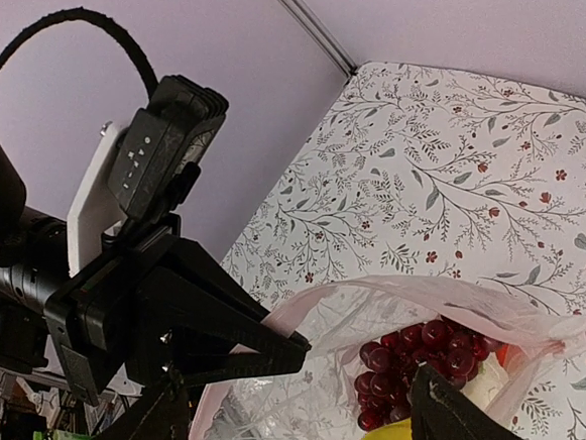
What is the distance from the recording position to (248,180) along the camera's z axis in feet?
2.48

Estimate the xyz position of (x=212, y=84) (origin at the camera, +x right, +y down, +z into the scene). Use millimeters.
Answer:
(-160, -268, 632)

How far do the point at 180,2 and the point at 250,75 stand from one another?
0.698ft

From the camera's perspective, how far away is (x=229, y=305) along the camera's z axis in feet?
0.50

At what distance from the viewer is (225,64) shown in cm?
63.0

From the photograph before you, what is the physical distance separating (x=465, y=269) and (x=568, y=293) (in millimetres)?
138

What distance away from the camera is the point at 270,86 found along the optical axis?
0.70 m

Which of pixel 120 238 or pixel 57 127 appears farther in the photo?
pixel 57 127

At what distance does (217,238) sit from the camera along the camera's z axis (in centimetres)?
76.3

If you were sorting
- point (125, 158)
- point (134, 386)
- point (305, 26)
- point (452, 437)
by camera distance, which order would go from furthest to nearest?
point (305, 26) → point (134, 386) → point (125, 158) → point (452, 437)

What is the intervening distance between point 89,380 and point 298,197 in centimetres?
57.4

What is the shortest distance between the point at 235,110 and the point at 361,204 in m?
0.33

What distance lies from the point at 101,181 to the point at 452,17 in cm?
54.4

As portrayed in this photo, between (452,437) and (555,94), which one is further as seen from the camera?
(555,94)

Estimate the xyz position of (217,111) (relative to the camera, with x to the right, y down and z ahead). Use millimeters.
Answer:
(-28, -40, 120)

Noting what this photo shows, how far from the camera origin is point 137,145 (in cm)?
10.8

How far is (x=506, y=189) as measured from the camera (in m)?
0.40

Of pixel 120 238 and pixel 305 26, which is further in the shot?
pixel 305 26

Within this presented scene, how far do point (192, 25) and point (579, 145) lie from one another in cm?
67.7

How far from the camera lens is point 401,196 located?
1.683 feet

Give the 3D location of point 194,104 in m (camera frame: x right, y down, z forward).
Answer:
(-0.033, -0.038, 0.107)

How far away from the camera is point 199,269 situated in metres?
0.15

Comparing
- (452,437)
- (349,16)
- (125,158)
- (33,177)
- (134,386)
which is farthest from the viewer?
(349,16)
